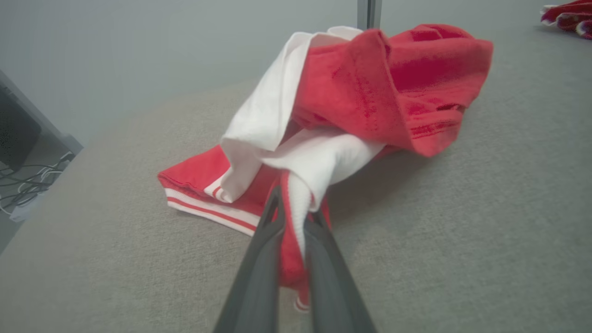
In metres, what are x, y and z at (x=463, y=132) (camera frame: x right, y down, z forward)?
(0.144, -0.039, 0.192)

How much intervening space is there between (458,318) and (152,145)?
0.328m

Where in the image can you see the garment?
[389,87]

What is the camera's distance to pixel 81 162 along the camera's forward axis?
298mm

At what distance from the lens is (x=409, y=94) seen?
5.79 inches

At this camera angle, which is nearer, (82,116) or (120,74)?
(120,74)

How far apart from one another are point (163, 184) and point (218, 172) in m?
0.046

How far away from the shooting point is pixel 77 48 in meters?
0.547

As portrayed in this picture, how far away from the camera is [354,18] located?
1.994 ft

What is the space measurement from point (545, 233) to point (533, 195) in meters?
0.028

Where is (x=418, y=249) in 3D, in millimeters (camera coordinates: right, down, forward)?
(76, 45, 141)

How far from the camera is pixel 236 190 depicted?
149 millimetres

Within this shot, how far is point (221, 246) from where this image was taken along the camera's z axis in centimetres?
16.4

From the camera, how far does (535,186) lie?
151mm

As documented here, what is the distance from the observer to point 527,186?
152 millimetres

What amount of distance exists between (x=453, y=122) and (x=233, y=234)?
0.552 feet

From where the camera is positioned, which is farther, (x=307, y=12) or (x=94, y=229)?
(x=307, y=12)

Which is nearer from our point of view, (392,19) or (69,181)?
(69,181)
